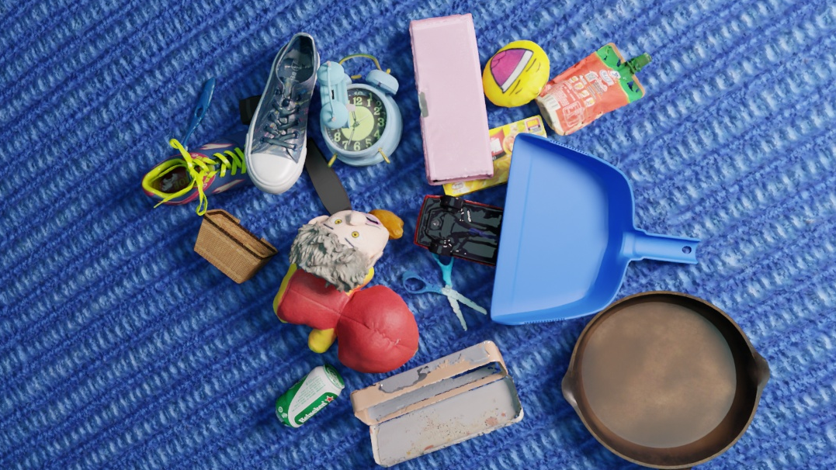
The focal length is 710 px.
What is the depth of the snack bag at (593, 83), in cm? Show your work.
Edges: (541, 113), (651, 57)
Physical size ≈ 16.4 cm
Size in the image = √((651 - 541)² + (113 - 57)²) = 123 px
Distance from the camera = focal length × physical size / size in the image = 710 × 16.4 / 123 = 94.7 cm
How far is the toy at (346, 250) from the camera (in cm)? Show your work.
Edges: (295, 237), (401, 236)
Physical size ≈ 14.3 cm
Size in the image = √((401 - 295)² + (237 - 236)²) = 106 px
Distance from the camera = focal length × physical size / size in the image = 710 × 14.3 / 106 = 95.8 cm
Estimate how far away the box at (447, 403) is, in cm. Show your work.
Edges: (369, 433), (513, 379)
Physical size ≈ 20.8 cm
Size in the image = √((513 - 369)² + (433 - 379)²) = 154 px
Distance from the camera = focal length × physical size / size in the image = 710 × 20.8 / 154 = 95.9 cm
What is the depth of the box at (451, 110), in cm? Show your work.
Edges: (440, 17), (460, 181)
Physical size ≈ 22.7 cm
Size in the image = √((460 - 440)² + (181 - 17)²) = 165 px
Distance from the camera = focal length × physical size / size in the image = 710 × 22.7 / 165 = 97.7 cm
